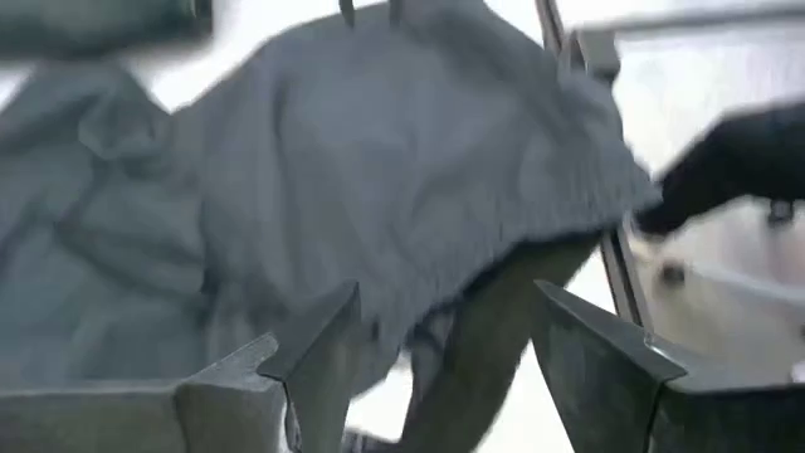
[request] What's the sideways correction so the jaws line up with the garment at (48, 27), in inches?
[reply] 12.2in left.
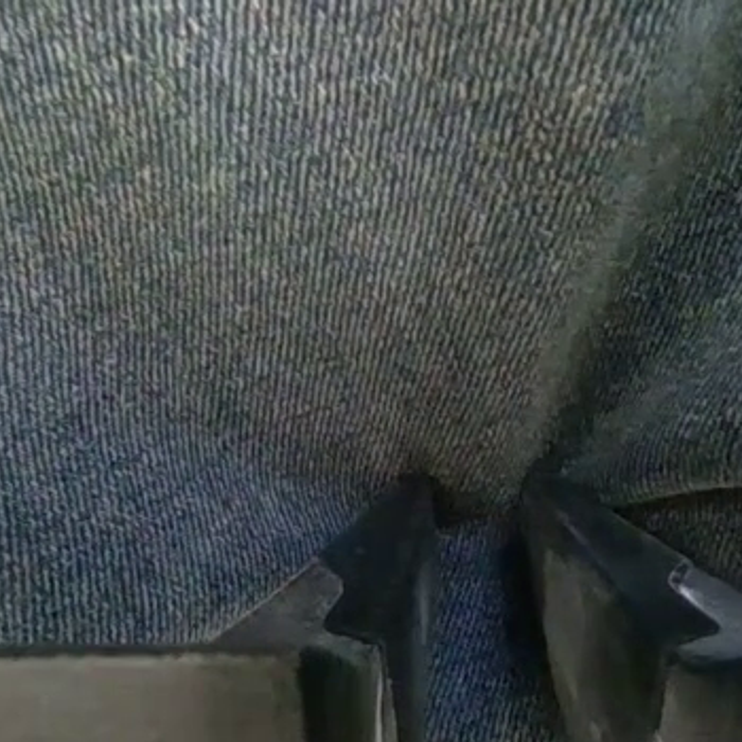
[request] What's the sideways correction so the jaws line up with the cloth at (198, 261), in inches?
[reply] 1.6in left.
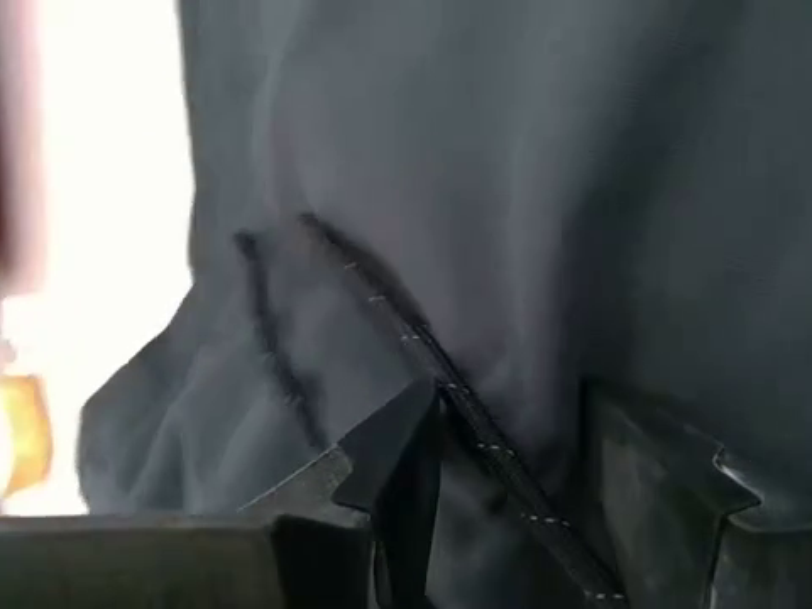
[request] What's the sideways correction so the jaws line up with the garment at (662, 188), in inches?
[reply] 1.1in right.
